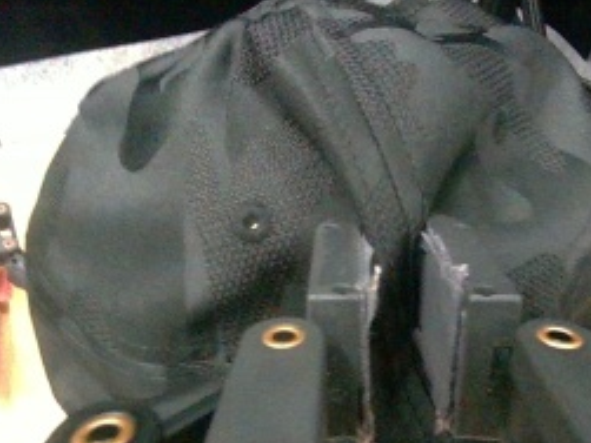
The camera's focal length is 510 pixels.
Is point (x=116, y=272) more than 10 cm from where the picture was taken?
yes
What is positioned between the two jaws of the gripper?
Part of the dark fabric item
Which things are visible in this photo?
The photo shows a dark patterned cap, the jaws of a gripper, a pale surface and part of a red and black object at the left edge.
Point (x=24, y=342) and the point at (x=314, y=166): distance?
About 31.1 cm.
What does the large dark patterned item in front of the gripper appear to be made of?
Woven fabric
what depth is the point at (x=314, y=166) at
Roughly 11.6 cm from the viewpoint.
